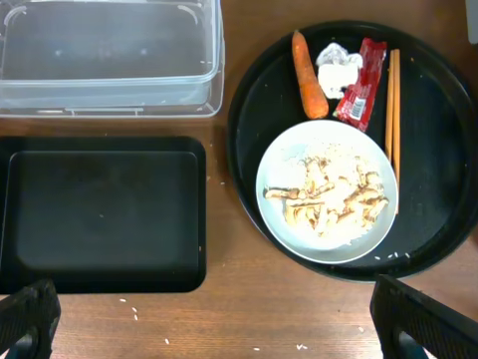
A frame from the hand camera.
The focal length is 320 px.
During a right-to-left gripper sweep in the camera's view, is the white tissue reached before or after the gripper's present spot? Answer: before
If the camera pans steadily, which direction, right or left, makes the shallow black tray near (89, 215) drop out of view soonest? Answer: right
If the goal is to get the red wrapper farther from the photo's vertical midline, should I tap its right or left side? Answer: left
